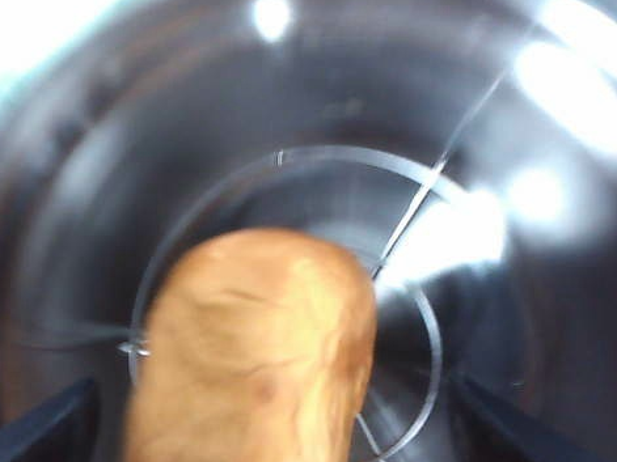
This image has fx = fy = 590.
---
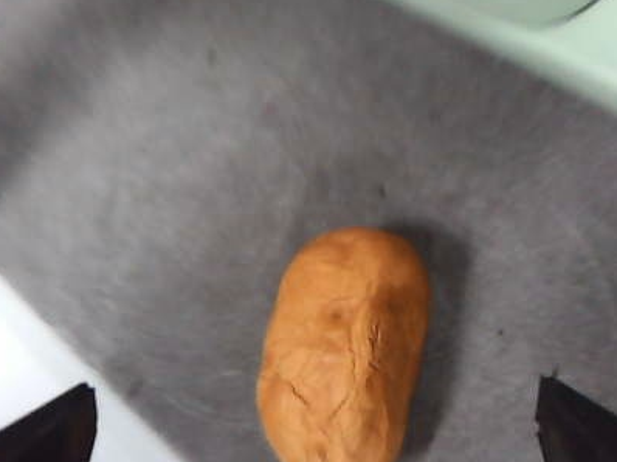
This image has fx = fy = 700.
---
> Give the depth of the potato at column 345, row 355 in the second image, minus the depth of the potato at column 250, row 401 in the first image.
11.6 cm.
